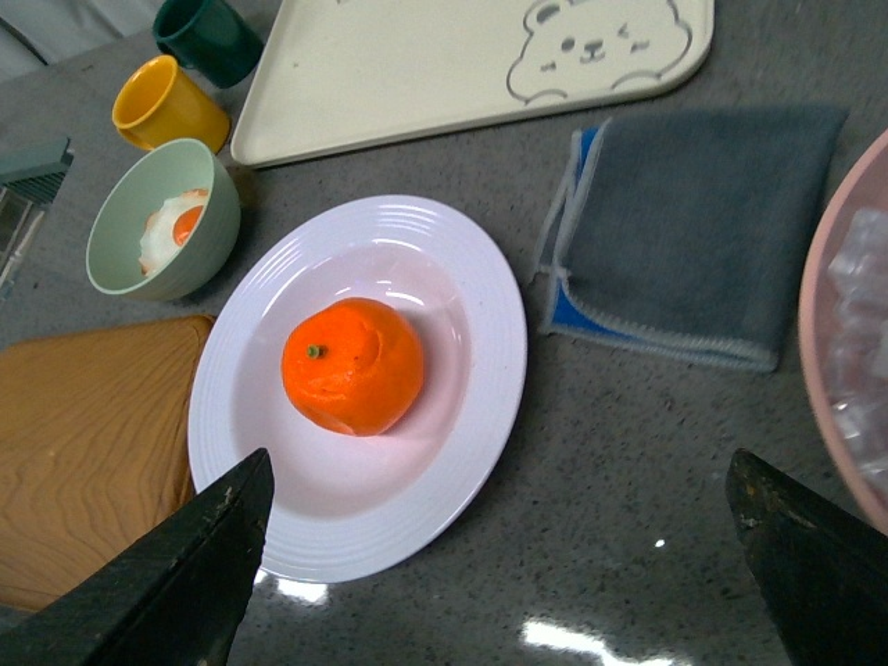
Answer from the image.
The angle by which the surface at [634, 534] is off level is 0°.
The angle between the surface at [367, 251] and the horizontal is 30°.
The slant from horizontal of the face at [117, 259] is 56°.
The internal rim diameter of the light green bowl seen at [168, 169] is 126 millimetres.
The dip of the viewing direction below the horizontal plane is 56°.
